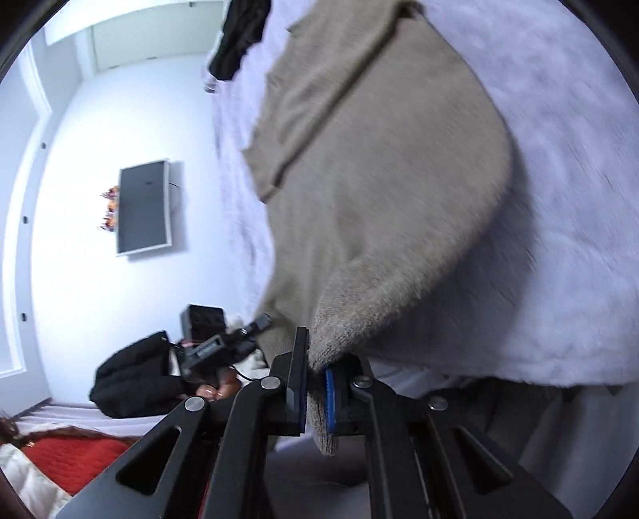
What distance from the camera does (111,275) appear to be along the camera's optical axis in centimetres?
127.7

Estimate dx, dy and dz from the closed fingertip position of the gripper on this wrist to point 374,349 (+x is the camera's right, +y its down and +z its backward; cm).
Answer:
(5.9, 4.2, -10.8)

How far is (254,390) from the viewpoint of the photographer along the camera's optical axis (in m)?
0.072

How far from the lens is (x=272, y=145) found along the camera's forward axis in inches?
16.00

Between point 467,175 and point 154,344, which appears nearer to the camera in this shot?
point 467,175

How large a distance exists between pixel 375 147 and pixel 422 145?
0.175 ft

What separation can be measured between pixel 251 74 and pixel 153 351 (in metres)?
1.354

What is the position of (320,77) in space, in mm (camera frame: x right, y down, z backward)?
(7, -249, -242)

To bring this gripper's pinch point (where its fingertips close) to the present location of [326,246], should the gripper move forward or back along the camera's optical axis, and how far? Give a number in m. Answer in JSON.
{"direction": "forward", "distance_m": 0.153}

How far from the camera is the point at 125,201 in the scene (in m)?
1.328

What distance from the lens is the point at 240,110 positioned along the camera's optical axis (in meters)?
0.582

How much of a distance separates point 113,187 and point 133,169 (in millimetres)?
216

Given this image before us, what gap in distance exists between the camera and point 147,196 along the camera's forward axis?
4.626ft

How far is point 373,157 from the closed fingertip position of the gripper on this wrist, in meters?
0.163

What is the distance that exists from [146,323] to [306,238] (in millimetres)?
1572

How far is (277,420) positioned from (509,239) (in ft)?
0.490

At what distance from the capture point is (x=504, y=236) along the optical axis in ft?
0.376

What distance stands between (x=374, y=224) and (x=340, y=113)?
0.135 metres

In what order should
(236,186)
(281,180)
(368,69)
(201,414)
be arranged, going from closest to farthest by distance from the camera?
(201,414), (368,69), (281,180), (236,186)

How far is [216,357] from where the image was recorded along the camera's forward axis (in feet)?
1.096

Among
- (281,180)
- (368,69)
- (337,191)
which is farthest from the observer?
(281,180)

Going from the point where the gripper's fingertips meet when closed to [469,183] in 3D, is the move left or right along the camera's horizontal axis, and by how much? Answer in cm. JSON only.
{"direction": "right", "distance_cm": 8.4}

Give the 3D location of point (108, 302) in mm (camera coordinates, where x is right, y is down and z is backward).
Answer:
(-1420, 209, -1240)

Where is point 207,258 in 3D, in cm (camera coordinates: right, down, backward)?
(-74.9, -9.4, -160.1)

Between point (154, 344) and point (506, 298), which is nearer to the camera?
point (506, 298)

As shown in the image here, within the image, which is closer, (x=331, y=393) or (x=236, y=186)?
(x=331, y=393)

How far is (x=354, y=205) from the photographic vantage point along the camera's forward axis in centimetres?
23.1
